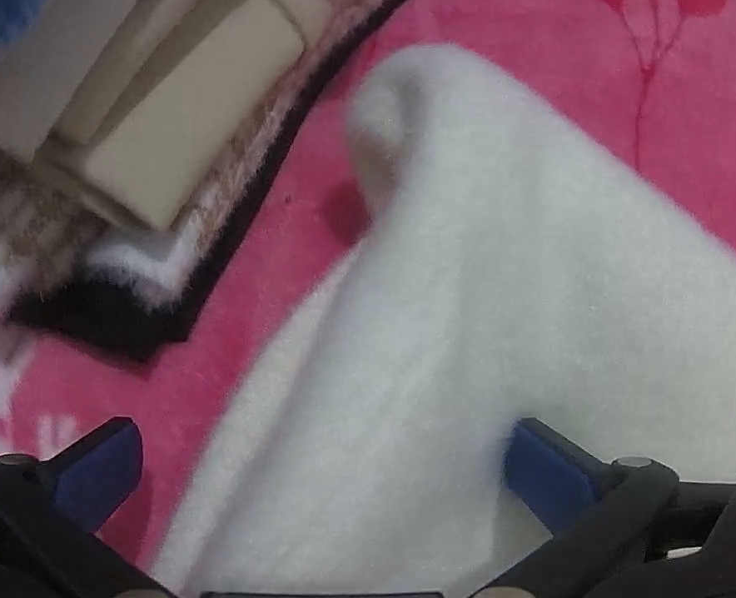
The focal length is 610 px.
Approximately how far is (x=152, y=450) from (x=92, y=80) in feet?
0.36

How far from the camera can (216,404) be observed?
186 millimetres

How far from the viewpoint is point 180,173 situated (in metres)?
0.17

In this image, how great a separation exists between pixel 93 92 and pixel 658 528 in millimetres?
159

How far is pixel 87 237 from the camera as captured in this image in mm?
178

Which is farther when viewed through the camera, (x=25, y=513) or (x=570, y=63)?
(x=570, y=63)

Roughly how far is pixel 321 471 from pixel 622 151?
194 millimetres

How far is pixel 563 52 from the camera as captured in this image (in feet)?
0.85

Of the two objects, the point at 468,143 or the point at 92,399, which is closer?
the point at 468,143

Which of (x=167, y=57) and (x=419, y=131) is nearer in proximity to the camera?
(x=419, y=131)

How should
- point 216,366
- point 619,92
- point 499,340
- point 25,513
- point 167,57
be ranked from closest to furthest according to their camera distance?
point 25,513, point 499,340, point 167,57, point 216,366, point 619,92

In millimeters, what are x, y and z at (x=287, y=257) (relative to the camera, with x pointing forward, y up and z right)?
(210, 14, -27)

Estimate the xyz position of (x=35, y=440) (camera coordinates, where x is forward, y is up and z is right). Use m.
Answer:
(0.177, -0.047, -0.107)

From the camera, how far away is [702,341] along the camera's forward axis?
135 millimetres

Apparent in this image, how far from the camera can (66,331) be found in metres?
0.19

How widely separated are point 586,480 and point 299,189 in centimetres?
15.7

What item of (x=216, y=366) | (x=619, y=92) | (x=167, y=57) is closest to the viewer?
(x=167, y=57)

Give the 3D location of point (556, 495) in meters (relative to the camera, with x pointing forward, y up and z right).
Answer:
(0.101, -0.034, 0.033)

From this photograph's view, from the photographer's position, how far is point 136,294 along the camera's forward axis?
0.18m

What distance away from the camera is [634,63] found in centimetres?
25.8

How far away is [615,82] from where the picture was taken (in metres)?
0.25

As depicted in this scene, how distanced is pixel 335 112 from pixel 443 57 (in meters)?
0.10

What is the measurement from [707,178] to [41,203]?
0.25 m
